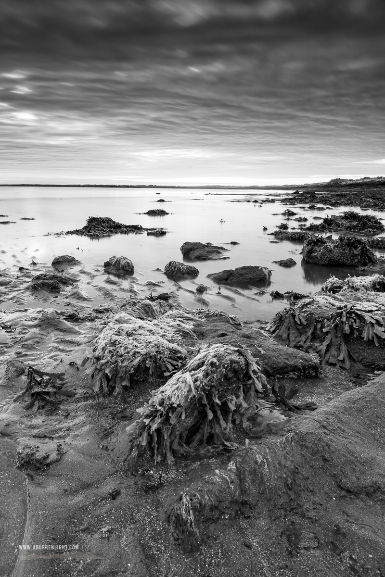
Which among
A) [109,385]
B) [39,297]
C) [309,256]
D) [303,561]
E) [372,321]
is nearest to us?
[303,561]

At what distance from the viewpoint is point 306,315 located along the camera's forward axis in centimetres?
408

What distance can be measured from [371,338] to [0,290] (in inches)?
247

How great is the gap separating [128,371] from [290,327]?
2217mm

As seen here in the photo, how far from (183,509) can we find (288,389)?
1.50m

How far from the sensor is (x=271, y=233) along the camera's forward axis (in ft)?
45.9

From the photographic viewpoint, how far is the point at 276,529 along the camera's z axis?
1.51 m

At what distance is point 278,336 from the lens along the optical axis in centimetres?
396

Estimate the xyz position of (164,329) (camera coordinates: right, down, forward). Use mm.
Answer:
(-321, 472, 3566)

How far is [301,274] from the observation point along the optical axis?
782 centimetres

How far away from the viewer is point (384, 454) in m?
1.90

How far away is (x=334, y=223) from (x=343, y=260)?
7.90 m

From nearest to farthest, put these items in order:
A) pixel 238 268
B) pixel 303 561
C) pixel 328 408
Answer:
pixel 303 561, pixel 328 408, pixel 238 268

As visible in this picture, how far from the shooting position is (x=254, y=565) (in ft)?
4.51

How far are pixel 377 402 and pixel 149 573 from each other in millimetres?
1895

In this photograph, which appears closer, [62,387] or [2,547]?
[2,547]

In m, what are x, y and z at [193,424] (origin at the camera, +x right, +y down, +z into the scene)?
(0.01, 0.95, 2.14)

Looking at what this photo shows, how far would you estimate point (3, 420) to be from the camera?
2.36 meters

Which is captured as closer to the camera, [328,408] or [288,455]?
[288,455]

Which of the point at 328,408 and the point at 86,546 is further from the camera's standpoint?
the point at 328,408

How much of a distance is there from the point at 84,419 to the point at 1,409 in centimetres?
72

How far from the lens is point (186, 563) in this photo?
1.40 meters

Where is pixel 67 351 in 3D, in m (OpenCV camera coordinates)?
(-1.48, 0.75, 3.63)
